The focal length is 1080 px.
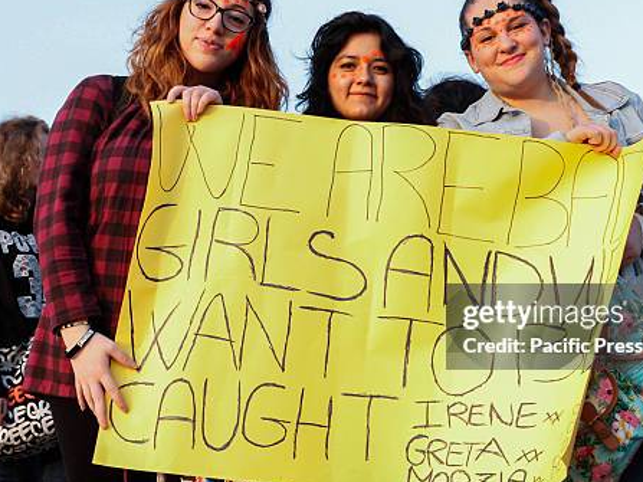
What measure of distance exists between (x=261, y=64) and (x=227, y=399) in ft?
3.18

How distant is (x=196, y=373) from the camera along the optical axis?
281cm

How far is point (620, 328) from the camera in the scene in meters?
2.76

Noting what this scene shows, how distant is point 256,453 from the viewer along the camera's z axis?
278 centimetres

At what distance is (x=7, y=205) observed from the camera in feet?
14.7

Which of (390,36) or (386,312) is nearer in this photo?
(386,312)

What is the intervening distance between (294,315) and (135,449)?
1.72 ft

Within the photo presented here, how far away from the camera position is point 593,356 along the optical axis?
2692mm

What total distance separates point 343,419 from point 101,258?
765 millimetres

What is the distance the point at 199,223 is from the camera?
9.43 feet

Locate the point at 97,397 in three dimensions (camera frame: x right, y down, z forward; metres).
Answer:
(-0.56, 0.39, 2.73)

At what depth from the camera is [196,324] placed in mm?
2829

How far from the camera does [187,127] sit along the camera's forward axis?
2.90m

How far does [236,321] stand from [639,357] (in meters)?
1.04

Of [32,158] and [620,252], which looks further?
[32,158]

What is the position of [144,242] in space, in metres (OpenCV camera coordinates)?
(-0.46, 0.00, 2.82)

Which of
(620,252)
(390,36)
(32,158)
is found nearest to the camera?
(620,252)

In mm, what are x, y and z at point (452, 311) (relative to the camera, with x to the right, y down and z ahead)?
(344, 186, 2834)

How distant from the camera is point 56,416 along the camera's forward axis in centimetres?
290

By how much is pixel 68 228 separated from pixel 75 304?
0.67ft

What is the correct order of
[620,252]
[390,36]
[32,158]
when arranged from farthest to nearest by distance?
[32,158] → [390,36] → [620,252]

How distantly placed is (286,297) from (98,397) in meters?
0.54
